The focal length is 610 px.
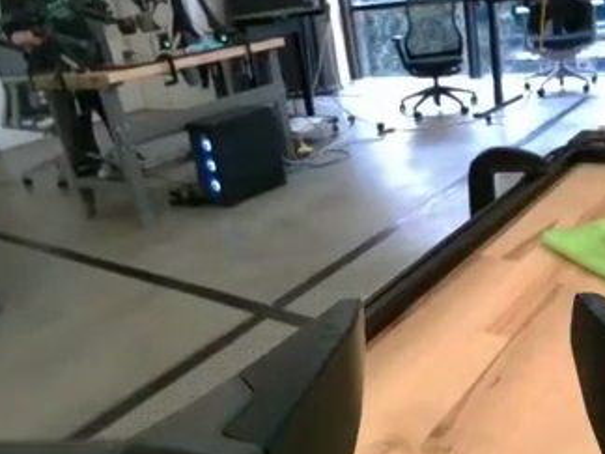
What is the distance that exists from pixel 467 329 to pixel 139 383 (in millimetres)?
1793

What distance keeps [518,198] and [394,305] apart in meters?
0.24

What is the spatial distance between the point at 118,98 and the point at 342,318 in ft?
11.47

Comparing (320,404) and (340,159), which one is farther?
(340,159)

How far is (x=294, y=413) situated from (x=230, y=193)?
3.58 metres

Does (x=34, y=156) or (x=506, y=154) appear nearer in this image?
(x=506, y=154)

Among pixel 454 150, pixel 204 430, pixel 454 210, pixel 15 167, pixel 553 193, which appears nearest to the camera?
pixel 204 430

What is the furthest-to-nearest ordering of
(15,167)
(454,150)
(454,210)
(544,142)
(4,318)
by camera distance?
(15,167)
(454,150)
(544,142)
(454,210)
(4,318)

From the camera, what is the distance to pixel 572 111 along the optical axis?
4.13m

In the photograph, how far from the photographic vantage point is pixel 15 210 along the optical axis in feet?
14.34

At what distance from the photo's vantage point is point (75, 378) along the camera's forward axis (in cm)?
219.0

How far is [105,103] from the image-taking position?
3373mm

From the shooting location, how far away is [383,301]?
0.48m

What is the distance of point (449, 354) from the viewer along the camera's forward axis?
422 mm

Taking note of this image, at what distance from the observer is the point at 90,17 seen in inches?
142.85

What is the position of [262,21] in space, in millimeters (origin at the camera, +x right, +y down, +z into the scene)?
(-256, -1409, 4227)

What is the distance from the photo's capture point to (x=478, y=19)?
4.75 metres

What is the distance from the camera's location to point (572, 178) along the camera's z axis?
69.8 centimetres

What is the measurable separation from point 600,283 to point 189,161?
3.68 m

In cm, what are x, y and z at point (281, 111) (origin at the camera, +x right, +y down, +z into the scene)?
(-11.6, -72.6, 386.1)

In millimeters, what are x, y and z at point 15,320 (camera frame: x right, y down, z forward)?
(-1155, 383, 2730)

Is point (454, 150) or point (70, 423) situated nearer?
point (70, 423)
